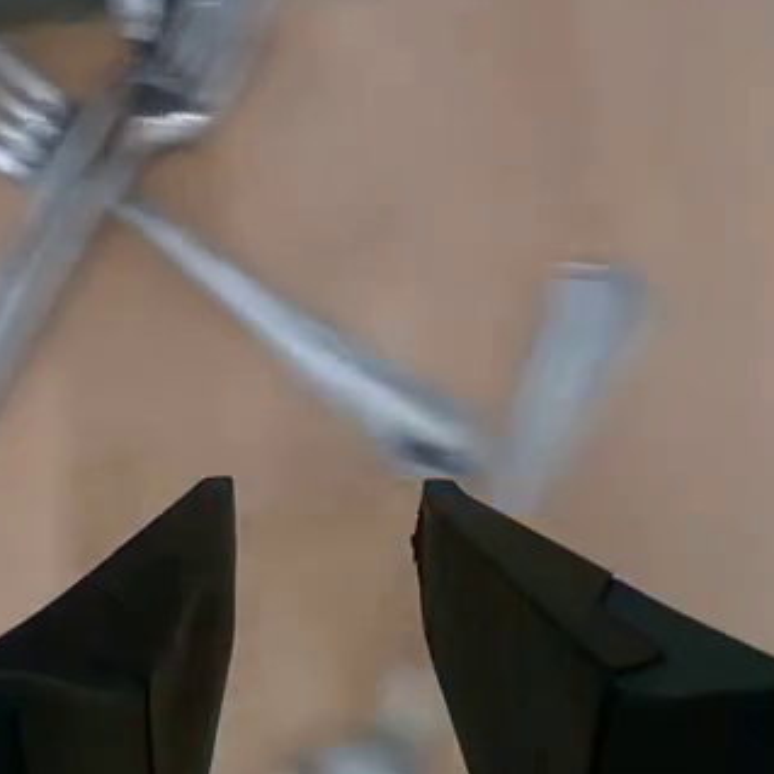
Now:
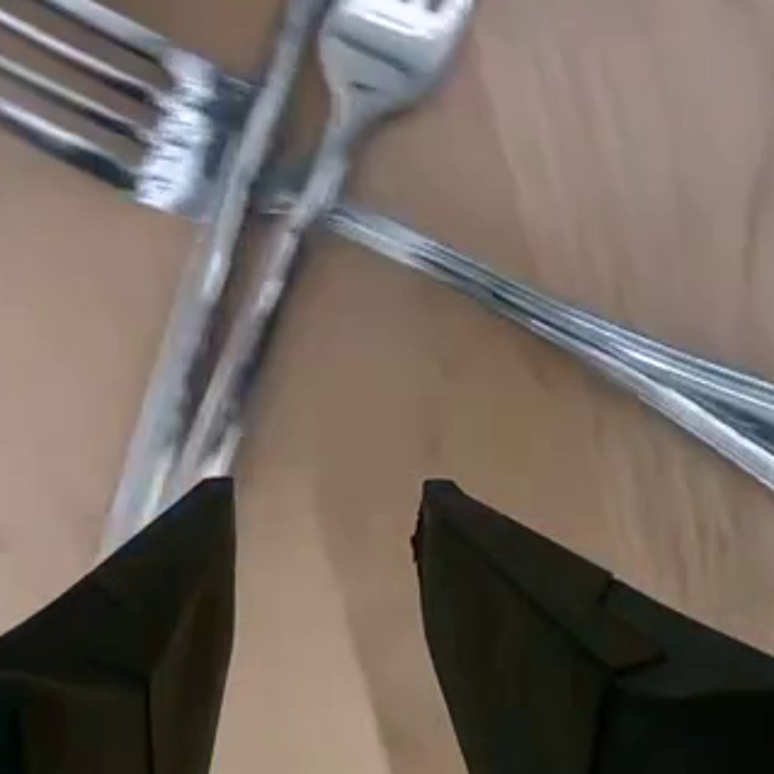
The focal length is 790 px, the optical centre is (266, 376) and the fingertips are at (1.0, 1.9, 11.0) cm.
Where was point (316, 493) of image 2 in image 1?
[66, 394]
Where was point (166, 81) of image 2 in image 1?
[32, 98]
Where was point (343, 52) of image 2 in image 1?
[149, 100]
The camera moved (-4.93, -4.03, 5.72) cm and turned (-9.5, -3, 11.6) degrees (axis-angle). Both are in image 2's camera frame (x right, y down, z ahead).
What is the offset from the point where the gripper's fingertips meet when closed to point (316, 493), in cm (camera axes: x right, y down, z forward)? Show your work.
In image 1: (66, 394)
Lens distortion: small
Corrected for the turn = (66, 394) rotated by (9.5, 3, -11.6) degrees = (103, 299)
Disparity in x = 103 − 316 = -213 px
Pixels from centre = 103 − 266 = -163 px
Depth = (focal length × move right − pixels from centre × move ahead) / disparity = (790 × (-4.93) − (-163) × 5.72) / (-213) = (-3894.7 − (-932.36)) / (-213) = -2962.34 / (-213) = 13.9 cm
Right of the camera = (x − centre x) × depth / focal length = (316 − 266) × 13.9 / 790 = 0.9 cm
Down from the camera = (y − centre y) × depth / focal length = (493 − 376) × 13.9 / 790 = 2.1 cm
From the fingertips = (right, down, depth) − fingertips = (0.9, 2.1, 13.9) − (1.0, 1.9, 11.0) = (-0.1, 0.2, 2.9) cm
Between the fingers? no
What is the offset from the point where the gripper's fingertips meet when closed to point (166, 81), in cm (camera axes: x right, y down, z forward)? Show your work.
In image 1: (32, 98)
Lens distortion: small
Corrected for the turn = (32, 98) rotated by (9.5, 3, -11.6) degrees = (-6, 1)
Disparity in x = -6 − 166 = -172 px
Pixels from centre = -6 − 266 = -272 px
Depth = (focal length × move right − pixels from centre × move ahead) / disparity = (790 × (-4.93) − (-272) × 5.72) / (-172) = (-3894.7 − (-1555.84)) / (-172) = -2338.86 / (-172) = 13.6 cm
Right of the camera = (x − centre x) × depth / focal length = (166 − 266) × 13.6 / 790 = -1.7 cm
Down from the camera = (y − centre y) × depth / focal length = (81 − 376) × 13.6 / 790 = -5.1 cm
From the fingertips = (right, down, depth) − fingertips = (-1.7, -5.1, 13.6) − (1.0, 1.9, 11.0) = (-2.7, -7.0, 2.6) cm
Between the fingers? no
